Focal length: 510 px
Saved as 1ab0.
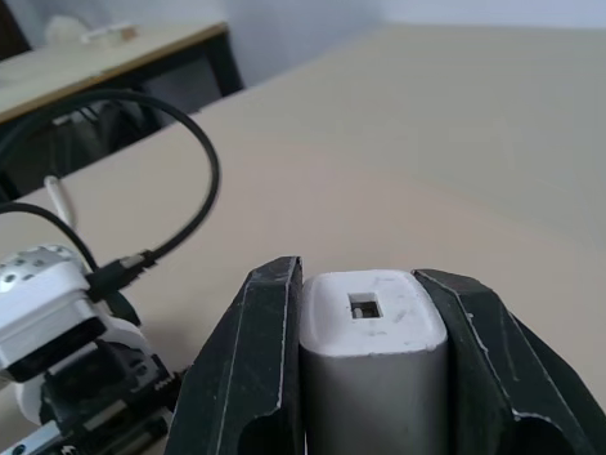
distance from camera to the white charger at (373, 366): 70 mm
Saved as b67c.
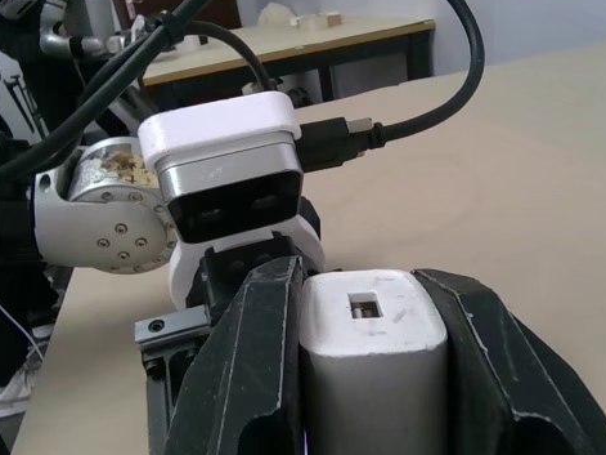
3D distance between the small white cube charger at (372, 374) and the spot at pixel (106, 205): 196 mm
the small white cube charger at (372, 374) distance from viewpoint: 71 mm
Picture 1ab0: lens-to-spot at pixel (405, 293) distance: 84 mm
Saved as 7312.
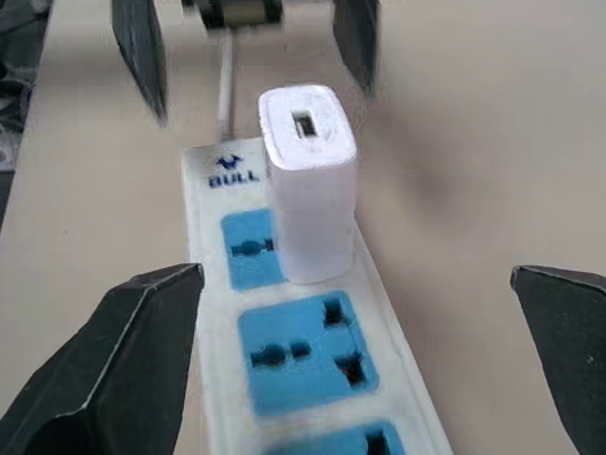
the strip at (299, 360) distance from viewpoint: 145 mm
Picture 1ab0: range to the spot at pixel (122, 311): 297 mm
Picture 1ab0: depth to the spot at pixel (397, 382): 71 mm
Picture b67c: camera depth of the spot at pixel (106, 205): 236 mm
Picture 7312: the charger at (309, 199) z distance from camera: 138 mm
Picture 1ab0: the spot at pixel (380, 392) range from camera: 71 mm
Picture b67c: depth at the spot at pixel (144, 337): 177 mm
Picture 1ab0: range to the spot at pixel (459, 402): 70 mm
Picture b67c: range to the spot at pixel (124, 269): 258 mm
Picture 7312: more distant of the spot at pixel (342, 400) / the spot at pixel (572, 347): The spot at pixel (342, 400)
